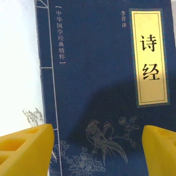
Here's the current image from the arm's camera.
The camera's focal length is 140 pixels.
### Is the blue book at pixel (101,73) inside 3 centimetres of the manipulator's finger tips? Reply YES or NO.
NO

